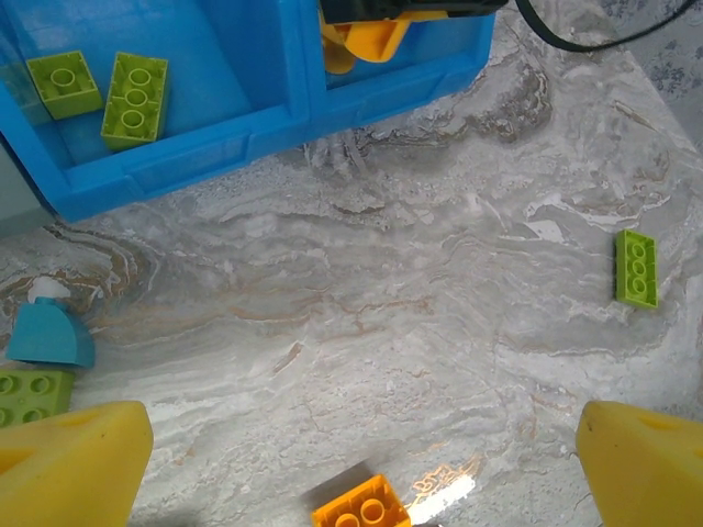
From the camera's view, which of left or right makes the statement 'the orange brick at pixel [357, 507] lies to the ___ of the green brick at pixel [636, 267]' true? Format: JSON
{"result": "left"}

With only the camera's flash lighting them and equally reflective surfaces, which should I tell someone will look dimmer, the orange brick at pixel [357, 507] or the green brick at pixel [636, 267]? Format: JSON
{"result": "the green brick"}

After a 90-degree clockwise rotation of the image, is the green brick at pixel [636, 267] positioned above or below the orange brick at pixel [357, 507]? Format: JSON
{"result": "below"}

A shout from the camera bounces off each object. Which of the orange brick at pixel [357, 507] or the green brick at pixel [636, 267] sends its echo back quicker? Format: JSON
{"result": "the orange brick"}

Scanning this photo from bottom to top, which of the green brick at pixel [636, 267] or the orange brick at pixel [357, 507] do you reach last? Format: JSON
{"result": "the green brick"}

